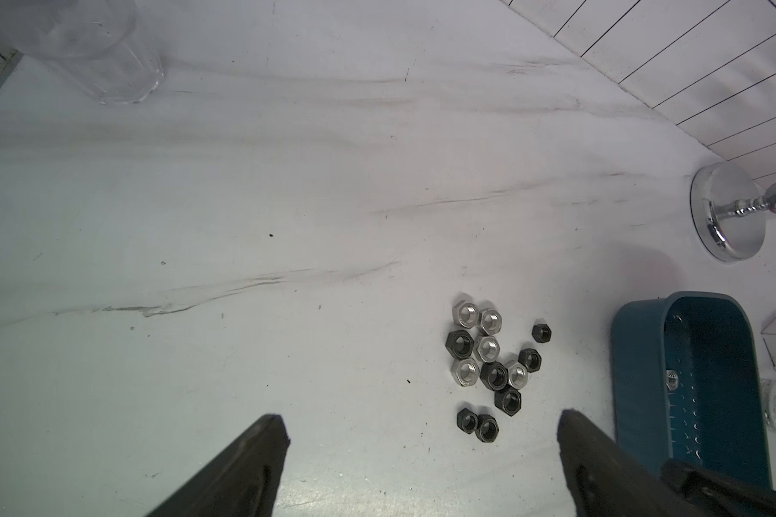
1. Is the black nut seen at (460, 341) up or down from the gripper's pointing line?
Down
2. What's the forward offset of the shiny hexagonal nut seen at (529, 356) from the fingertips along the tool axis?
Approx. 16.5 cm
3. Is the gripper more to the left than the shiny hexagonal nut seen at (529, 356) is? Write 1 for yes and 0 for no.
1
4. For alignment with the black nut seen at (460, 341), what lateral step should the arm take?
Right by 5.0 cm
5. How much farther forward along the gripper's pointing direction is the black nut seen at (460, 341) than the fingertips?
Approx. 15.8 cm
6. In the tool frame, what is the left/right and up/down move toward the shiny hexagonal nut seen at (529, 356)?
Right by 12.5 cm / down by 13.3 cm
